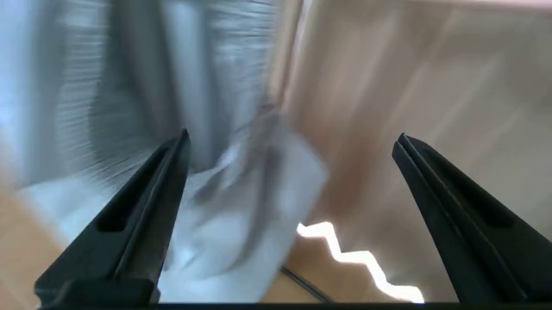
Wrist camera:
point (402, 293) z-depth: 93.5 cm.
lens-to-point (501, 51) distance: 44.5 cm.
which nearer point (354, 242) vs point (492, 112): Point (492, 112).
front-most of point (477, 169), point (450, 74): Point (450, 74).
